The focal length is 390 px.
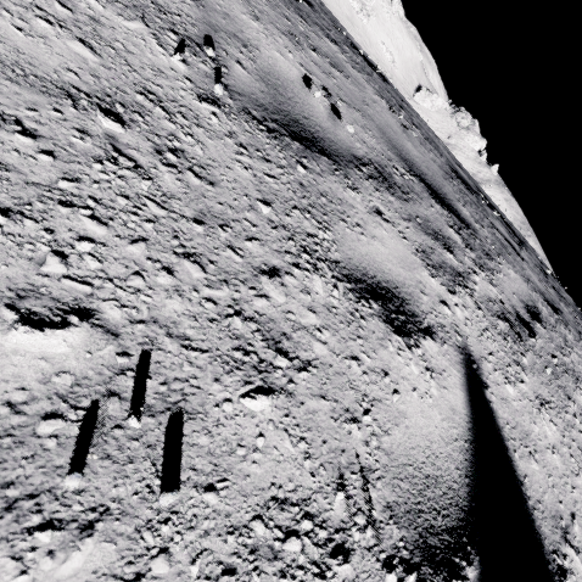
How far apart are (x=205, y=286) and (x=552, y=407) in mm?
2690

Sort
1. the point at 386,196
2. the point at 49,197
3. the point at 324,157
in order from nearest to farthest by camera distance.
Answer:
the point at 49,197
the point at 324,157
the point at 386,196

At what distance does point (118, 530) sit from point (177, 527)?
0.13 meters

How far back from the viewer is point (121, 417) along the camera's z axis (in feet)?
3.11

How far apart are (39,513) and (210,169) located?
1.29m

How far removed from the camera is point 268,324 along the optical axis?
4.57 feet

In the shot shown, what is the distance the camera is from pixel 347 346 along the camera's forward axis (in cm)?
160

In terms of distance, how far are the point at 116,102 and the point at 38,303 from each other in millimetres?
902

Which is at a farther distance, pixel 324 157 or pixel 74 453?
pixel 324 157

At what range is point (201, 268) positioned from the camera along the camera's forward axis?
1345 millimetres

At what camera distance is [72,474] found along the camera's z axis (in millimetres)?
792

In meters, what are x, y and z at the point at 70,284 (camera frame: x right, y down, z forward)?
(-0.56, -0.01, 1.05)

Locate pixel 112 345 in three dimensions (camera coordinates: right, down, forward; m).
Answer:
(-0.45, 0.14, 1.03)

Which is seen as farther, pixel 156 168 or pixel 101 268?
pixel 156 168

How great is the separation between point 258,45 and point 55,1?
1.33 m

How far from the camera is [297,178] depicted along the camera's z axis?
2.06 m

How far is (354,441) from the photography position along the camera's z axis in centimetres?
135

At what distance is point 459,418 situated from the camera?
1.84m

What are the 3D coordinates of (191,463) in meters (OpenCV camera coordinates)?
(-0.25, 0.44, 0.99)

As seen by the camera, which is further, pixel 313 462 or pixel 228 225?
pixel 228 225

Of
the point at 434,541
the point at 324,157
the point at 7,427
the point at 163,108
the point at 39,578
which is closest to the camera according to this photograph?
the point at 39,578

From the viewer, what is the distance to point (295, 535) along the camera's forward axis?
1041 millimetres

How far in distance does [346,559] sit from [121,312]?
0.96 metres
